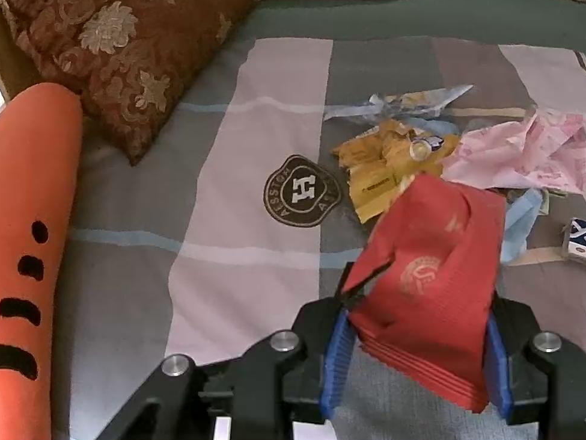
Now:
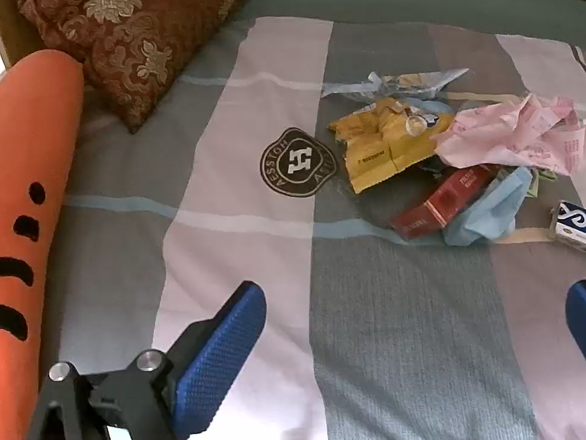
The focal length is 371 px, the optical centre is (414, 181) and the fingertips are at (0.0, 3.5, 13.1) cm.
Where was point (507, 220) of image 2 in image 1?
[519, 243]
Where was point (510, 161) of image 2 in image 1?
[519, 184]
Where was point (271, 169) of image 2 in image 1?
[275, 198]
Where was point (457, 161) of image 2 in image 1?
[464, 185]
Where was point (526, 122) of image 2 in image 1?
[534, 142]
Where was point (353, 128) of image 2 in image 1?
[356, 153]
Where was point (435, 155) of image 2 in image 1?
[441, 180]
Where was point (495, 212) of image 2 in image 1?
[506, 236]
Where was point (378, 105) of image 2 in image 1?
[381, 128]
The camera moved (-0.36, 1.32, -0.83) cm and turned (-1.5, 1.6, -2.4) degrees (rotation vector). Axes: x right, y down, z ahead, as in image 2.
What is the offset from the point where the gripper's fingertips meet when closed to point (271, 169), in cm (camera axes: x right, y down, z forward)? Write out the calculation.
Match in image 1: (275, 198)
Lens distortion: too large to triangulate
Depth ~ 33.4 cm
Right of the camera ~ -13.5 cm
Down from the camera ~ -1.2 cm
From the fingertips = (right, down, depth) - fingertips = (-13.5, -1.2, 33.4) - (0.0, 3.5, 13.1) = (-13.5, -4.7, 20.3) cm
Would the fingertips close on that exact spot? no
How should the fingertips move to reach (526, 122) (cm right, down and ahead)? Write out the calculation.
Match in image 1: (534, 142)
Lens distortion: too large to triangulate
Depth ~ 26.4 cm
Right of the camera ~ 8.3 cm
Down from the camera ~ -4.4 cm
From the fingertips = (right, down, depth) - fingertips = (8.3, -4.4, 26.4) - (0.0, 3.5, 13.1) = (8.3, -7.9, 13.3) cm
Would the fingertips close on that exact spot? no
